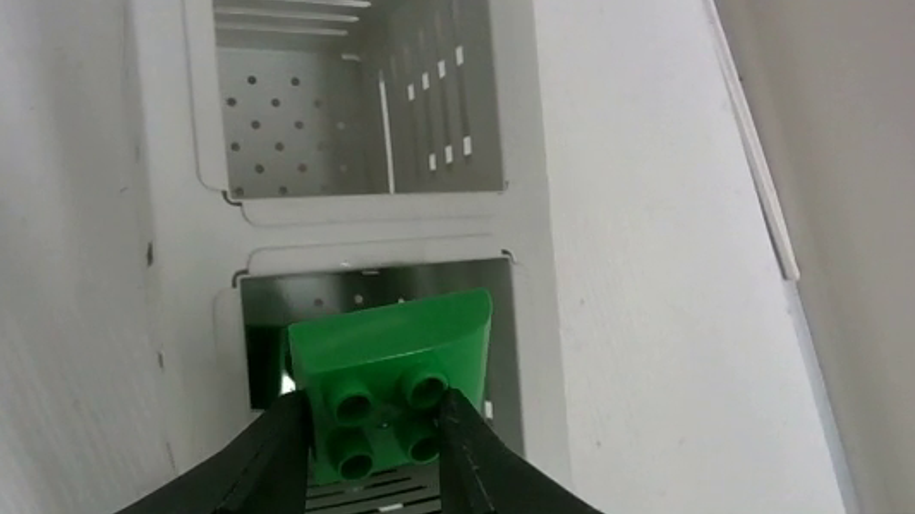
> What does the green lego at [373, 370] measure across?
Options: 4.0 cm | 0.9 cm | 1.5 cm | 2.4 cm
4.0 cm
